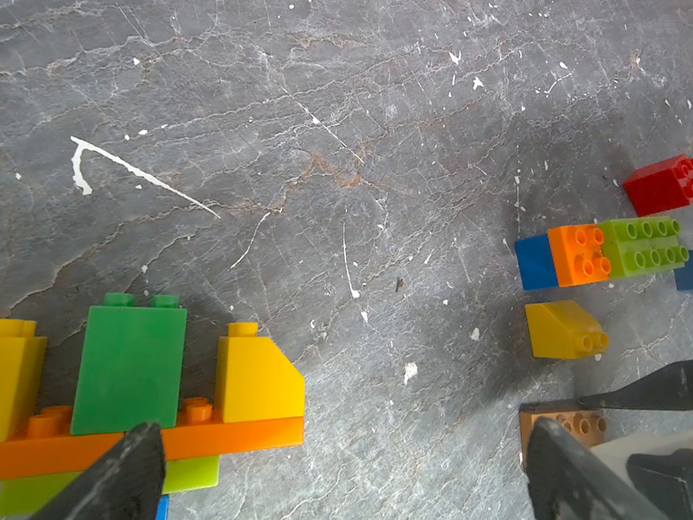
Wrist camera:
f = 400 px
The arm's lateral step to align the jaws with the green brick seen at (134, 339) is 72 mm to the left.
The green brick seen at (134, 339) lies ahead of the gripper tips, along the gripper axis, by 44 mm.
